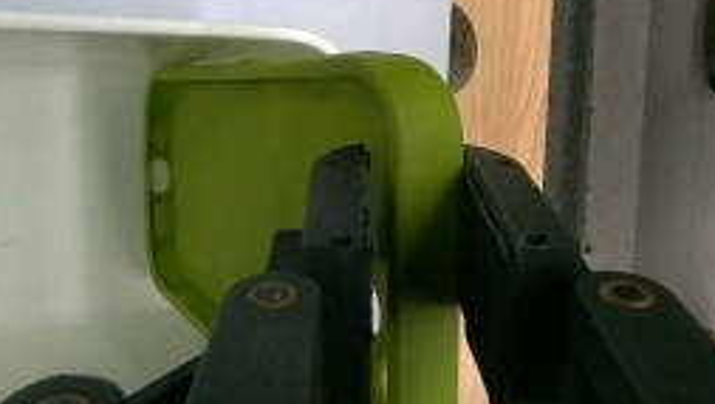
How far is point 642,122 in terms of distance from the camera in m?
1.47

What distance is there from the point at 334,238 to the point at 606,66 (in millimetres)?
1437

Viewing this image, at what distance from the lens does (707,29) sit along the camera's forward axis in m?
1.57

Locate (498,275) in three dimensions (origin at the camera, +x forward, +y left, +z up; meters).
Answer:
(0.079, -0.018, -0.009)

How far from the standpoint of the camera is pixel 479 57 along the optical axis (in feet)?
1.07

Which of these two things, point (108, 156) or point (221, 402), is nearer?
point (221, 402)

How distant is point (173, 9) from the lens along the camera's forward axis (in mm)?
214

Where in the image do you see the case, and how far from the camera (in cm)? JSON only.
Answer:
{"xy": [252, 173], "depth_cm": 16.7}

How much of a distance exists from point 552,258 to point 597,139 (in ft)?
4.63

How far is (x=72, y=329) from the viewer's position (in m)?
0.21

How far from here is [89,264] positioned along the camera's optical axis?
212mm

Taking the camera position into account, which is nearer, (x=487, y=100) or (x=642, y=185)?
(x=487, y=100)

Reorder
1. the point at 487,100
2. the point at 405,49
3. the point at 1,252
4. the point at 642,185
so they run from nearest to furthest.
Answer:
the point at 1,252 → the point at 405,49 → the point at 487,100 → the point at 642,185

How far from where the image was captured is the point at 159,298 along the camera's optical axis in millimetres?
228

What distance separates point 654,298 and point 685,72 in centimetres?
170.8

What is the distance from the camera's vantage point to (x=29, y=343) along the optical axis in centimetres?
20.4

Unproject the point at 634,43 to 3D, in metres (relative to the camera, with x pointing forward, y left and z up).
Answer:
(1.410, -0.648, 0.371)

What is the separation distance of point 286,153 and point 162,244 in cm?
8.5
